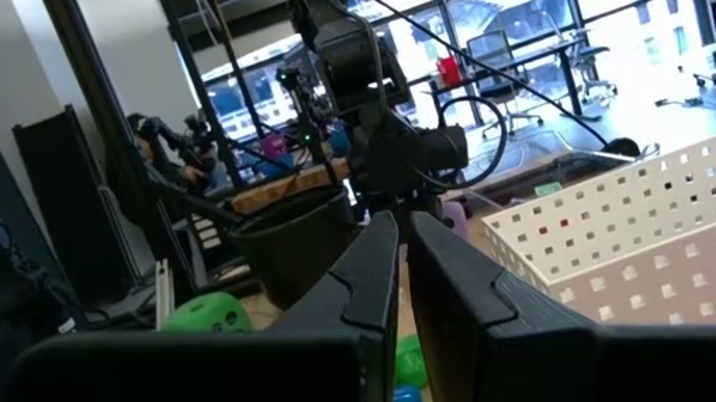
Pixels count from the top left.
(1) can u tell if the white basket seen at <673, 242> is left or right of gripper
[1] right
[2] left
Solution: 1
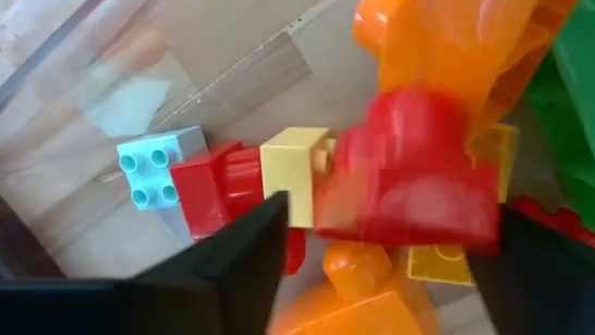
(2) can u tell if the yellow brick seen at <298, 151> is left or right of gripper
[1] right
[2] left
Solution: 2
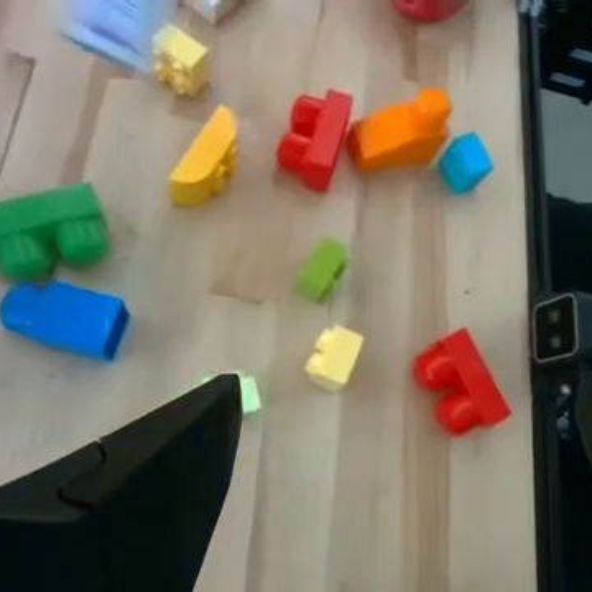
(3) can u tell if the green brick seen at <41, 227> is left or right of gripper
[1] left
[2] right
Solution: 1
